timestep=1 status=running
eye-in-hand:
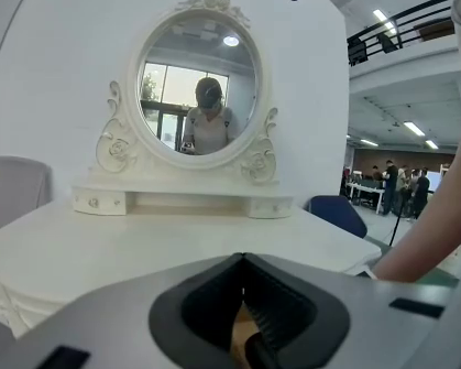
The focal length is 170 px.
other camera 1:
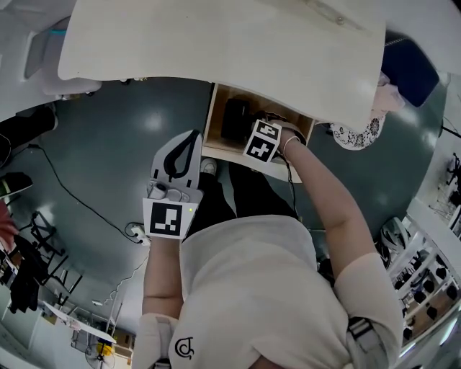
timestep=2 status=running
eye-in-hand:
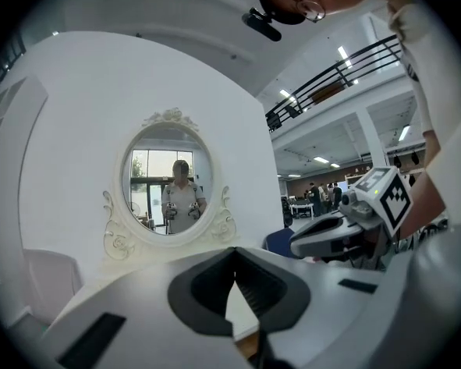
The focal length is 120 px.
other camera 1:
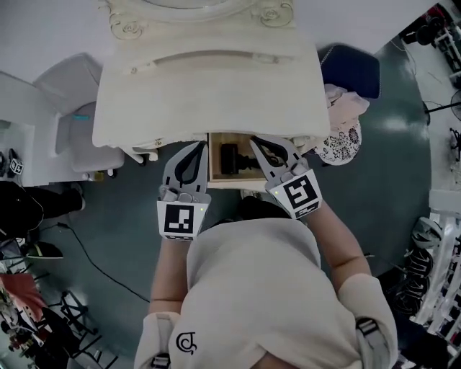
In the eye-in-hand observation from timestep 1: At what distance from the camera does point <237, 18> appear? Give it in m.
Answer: 0.424m from the camera.
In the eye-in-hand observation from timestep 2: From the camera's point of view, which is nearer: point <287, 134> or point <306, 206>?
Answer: Point <287, 134>, by the look of it.
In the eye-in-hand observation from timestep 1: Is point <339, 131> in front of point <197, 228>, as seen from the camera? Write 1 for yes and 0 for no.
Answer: 0
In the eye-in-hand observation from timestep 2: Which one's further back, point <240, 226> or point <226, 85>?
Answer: Point <226, 85> is further away.
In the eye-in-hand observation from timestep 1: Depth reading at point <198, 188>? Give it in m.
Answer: It's roughly 0.492m from the lens.
